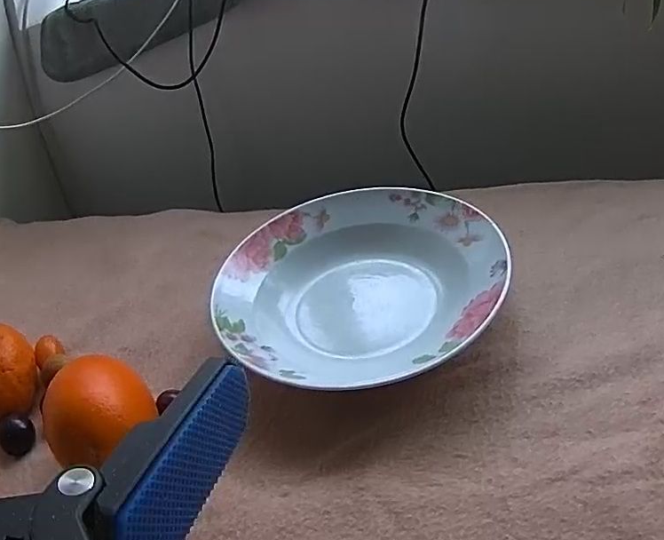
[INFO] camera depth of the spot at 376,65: 51 cm.
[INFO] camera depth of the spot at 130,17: 53 cm.
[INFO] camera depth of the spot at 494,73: 49 cm.
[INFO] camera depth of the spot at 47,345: 35 cm.
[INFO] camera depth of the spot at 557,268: 33 cm.
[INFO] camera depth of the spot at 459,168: 56 cm.
